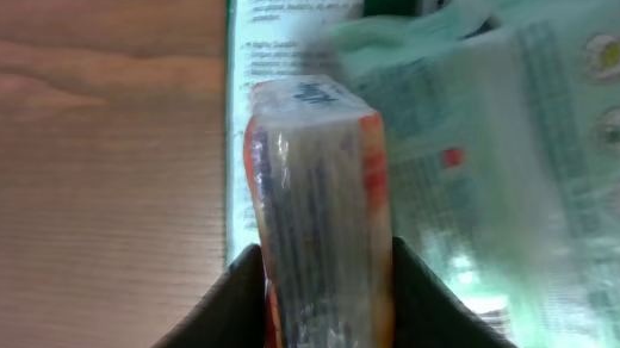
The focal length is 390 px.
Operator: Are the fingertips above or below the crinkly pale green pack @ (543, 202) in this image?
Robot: Below
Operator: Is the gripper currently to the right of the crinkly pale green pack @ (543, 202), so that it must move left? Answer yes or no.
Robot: No
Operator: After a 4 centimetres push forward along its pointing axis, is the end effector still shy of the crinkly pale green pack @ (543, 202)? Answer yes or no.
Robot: No
